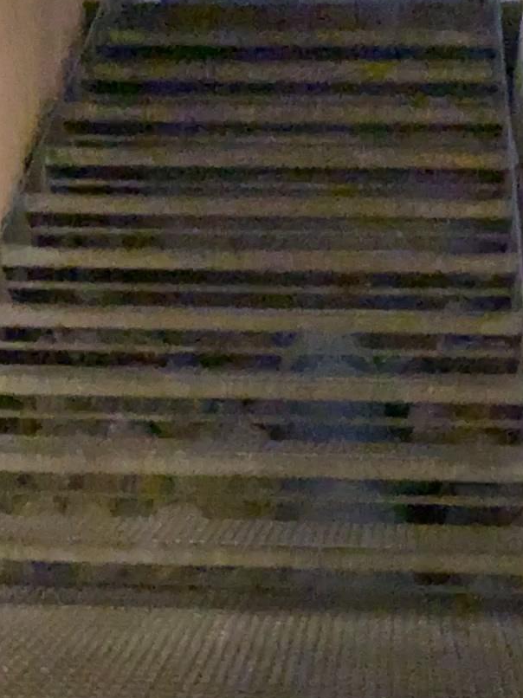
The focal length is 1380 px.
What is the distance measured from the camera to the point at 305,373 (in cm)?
381

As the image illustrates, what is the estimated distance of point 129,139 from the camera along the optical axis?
505 cm

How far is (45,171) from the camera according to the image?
4.92m

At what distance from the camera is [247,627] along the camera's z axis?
117 inches

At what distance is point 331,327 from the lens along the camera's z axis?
3974 millimetres

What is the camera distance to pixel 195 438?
12.0ft

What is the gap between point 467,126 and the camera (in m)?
5.09

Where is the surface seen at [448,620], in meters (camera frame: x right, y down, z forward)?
(0.42, 0.60, 3.04)

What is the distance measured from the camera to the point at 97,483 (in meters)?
3.55

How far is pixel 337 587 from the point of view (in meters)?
3.23
